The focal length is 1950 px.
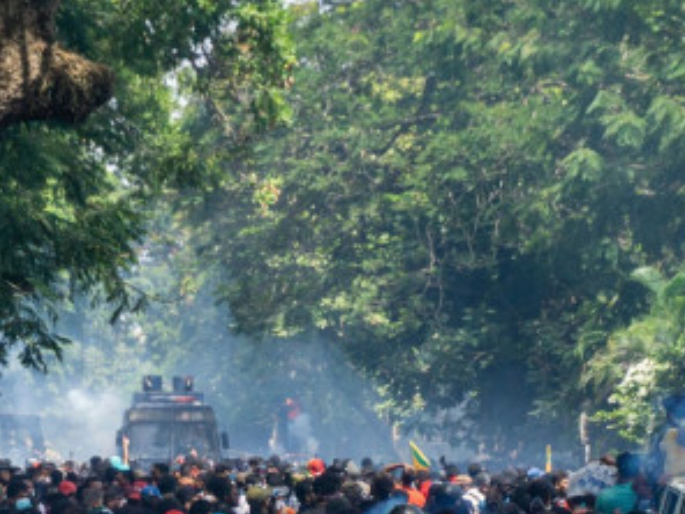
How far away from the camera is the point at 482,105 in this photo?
1630 inches

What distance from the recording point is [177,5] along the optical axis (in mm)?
21266

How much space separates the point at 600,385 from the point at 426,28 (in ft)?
30.9

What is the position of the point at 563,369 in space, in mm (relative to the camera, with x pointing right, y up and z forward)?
(4871, -2482, 43086)

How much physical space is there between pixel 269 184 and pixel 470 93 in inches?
231

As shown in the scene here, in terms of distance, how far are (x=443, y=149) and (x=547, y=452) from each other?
30.6ft

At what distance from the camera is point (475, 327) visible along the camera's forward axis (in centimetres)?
4448

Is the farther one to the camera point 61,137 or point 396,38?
point 396,38

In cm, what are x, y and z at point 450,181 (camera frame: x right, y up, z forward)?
(231, 161, 4226)

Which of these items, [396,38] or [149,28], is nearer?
[149,28]

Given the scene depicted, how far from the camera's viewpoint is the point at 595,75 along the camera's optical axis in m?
35.7

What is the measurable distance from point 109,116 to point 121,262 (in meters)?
2.04

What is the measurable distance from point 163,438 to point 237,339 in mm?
34683

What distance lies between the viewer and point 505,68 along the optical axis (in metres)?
39.5

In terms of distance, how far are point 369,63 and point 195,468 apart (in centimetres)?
2235

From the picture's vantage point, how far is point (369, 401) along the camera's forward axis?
67.0 m

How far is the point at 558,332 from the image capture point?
140 ft

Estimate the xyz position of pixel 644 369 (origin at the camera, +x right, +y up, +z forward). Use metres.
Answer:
(5.58, -2.08, 36.22)

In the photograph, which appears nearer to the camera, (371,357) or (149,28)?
(149,28)

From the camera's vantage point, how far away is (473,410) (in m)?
50.2

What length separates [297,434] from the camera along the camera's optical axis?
71.3 meters
